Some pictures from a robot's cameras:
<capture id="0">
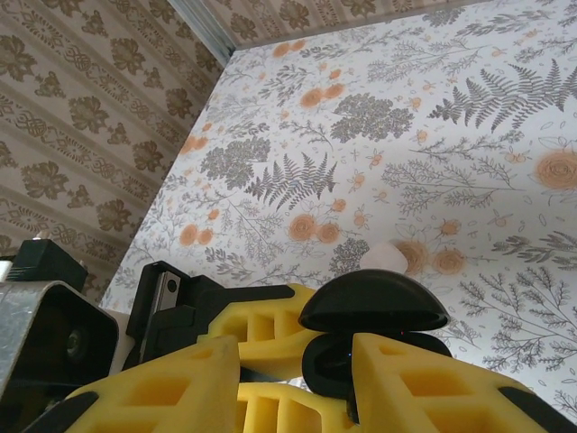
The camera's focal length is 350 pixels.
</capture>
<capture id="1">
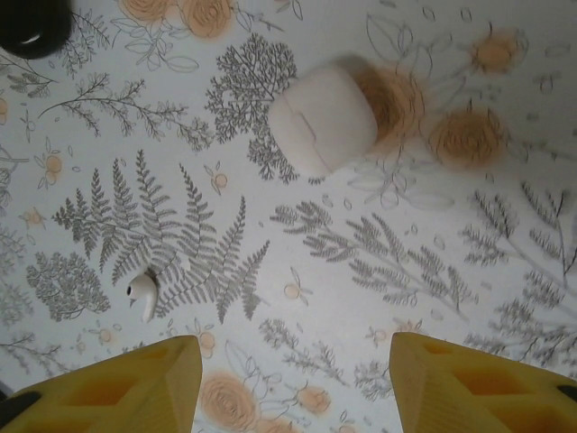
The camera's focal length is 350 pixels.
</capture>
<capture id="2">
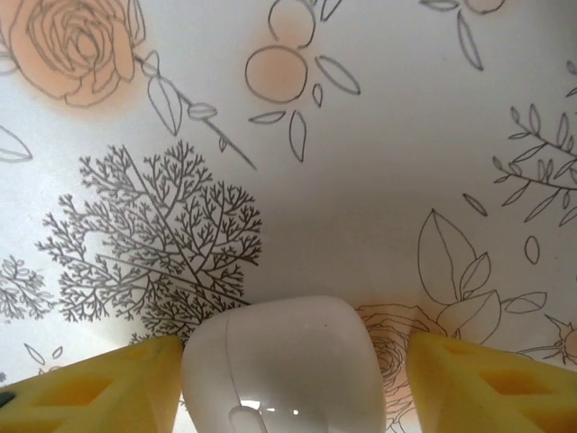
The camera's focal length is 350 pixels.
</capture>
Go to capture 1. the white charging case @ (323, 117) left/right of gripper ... right
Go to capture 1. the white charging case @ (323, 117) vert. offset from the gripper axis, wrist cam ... 4.5 centimeters up
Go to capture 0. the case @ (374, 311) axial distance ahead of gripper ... 1.4 centimeters
